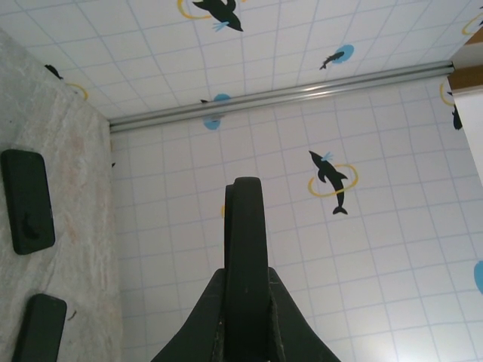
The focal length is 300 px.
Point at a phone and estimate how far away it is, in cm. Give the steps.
Pixel: (24, 173)
Edges: (20, 150), (35, 250)
Apparent size = √((35 − 20)² + (250 − 150)²) = 101 px
Real size ≈ 14.8 cm
Depth = focal length × real size ÷ apparent size = 300 × 14.8 ÷ 101 = 44.0 cm
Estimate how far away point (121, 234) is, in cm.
77.7
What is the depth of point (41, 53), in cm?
53.4
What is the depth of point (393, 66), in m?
0.79
